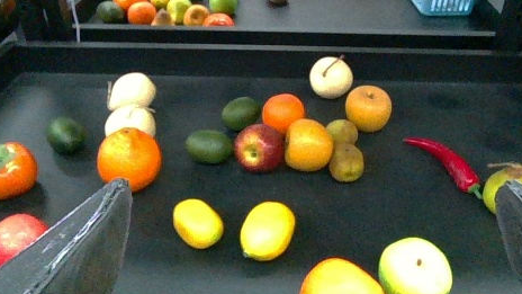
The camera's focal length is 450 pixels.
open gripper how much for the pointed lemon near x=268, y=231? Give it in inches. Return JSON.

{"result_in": 3}

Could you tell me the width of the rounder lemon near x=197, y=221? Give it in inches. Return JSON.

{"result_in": 3}

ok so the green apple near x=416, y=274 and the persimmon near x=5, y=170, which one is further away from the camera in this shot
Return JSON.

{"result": "persimmon"}

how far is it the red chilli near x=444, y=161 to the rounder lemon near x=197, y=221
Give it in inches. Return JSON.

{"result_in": 16}

